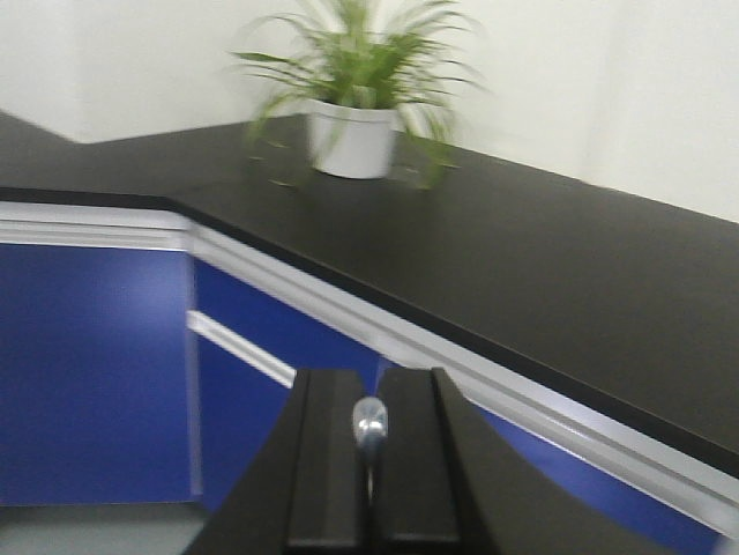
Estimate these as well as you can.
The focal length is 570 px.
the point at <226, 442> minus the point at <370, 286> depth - 33.8 cm.
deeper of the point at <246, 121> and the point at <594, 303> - The point at <246, 121>.
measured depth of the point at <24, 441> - 101.5 cm.
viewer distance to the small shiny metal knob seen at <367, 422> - 10.0 cm.
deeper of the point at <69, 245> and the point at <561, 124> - The point at <561, 124>.
